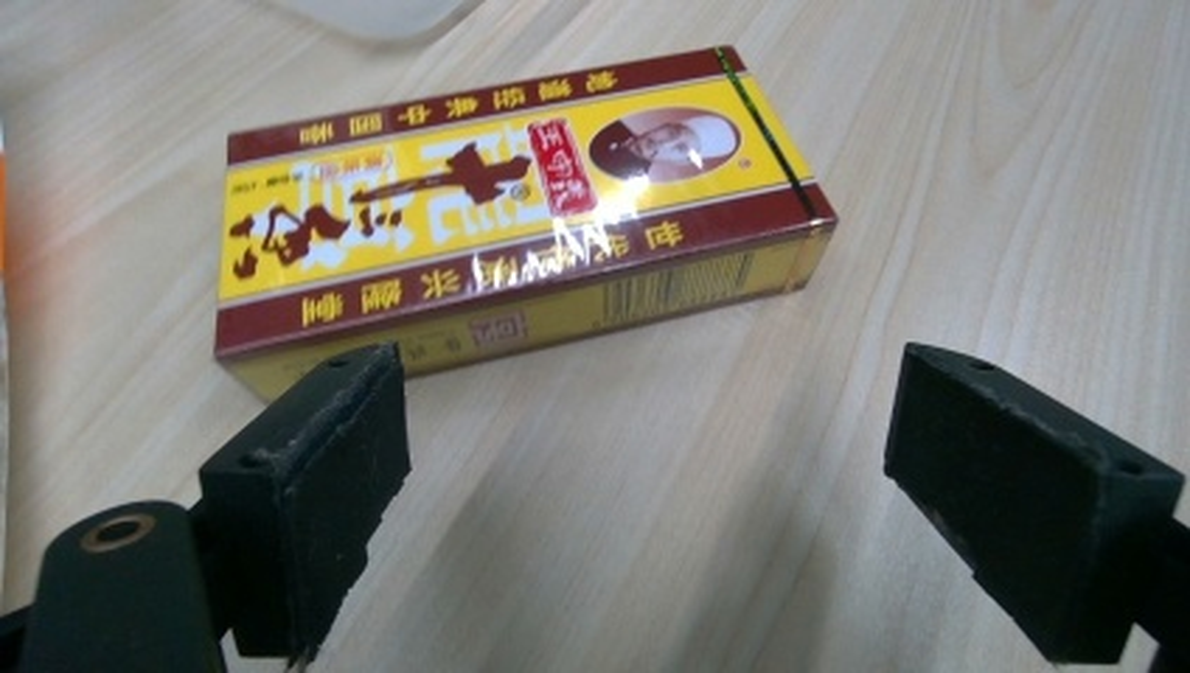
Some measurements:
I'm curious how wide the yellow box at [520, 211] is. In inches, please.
2.4
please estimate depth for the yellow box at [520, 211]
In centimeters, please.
12.2
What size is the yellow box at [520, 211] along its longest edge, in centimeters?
11.9
